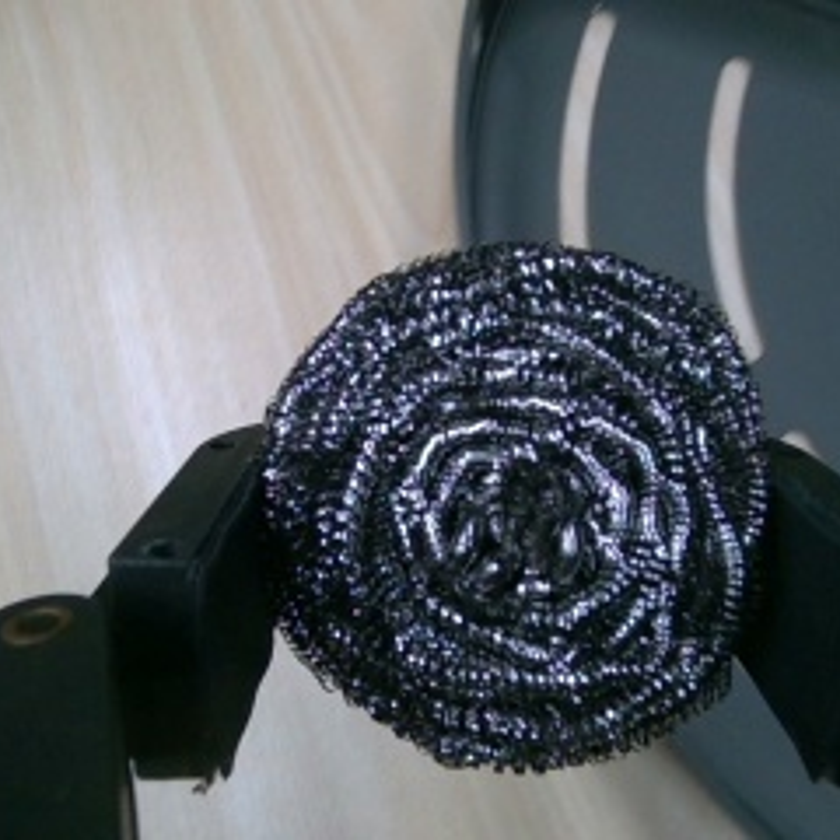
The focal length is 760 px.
The round steel wool scourer at pixel (516, 446) has a width of 5 cm.
Along the camera's viewing axis, the round steel wool scourer at pixel (516, 446) is 7 cm out.
